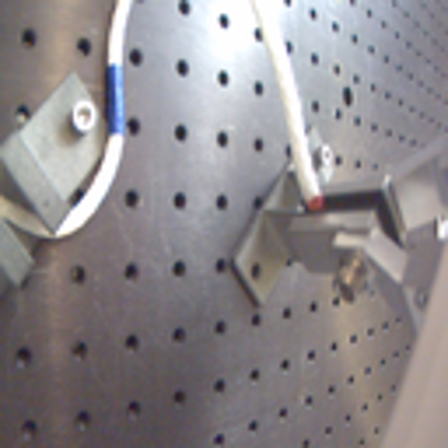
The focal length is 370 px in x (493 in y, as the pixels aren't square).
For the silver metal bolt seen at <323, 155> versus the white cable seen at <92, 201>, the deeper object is the silver metal bolt.
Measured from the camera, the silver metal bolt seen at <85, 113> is 14 cm away.
